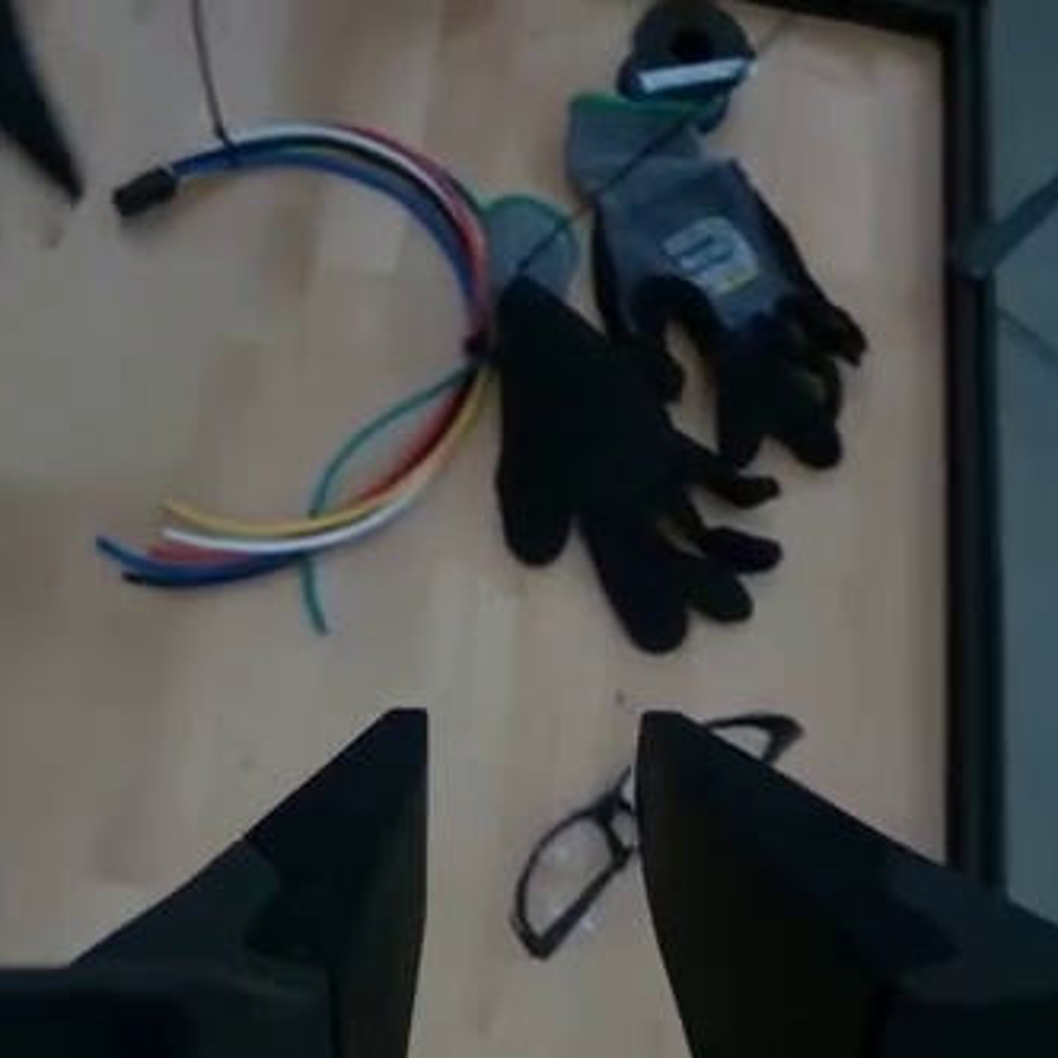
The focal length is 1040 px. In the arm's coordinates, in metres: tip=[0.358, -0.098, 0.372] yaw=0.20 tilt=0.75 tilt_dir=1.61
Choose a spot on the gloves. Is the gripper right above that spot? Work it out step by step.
Gloves: at (667, 384)
Spot straight below the gripper: (329, 926)
Gap right in the image ≈ 0.158 m
Gap up in the image ≈ 0.262 m
Image right, in the arm's axes = (cos(yaw), sin(yaw)) = (cos(0.20), sin(0.20)) = (0.980, 0.199)
Image up, in the arm's axes = (-sin(yaw), cos(yaw)) = (-0.199, 0.980)
Move = gap right × image right + gap up × image up = 0.158 × (0.980, 0.199) + 0.262 × (-0.199, 0.980) = (0.103, 0.288) m
New position = tip + move = (0.358, -0.098) + (0.103, 0.288) = (0.461, 0.190) m
Distance to move = √(0.103² + 0.288²) = 0.306 m
Lined up (within 0.02 m)? 0.306 ≥ 0.02, so no
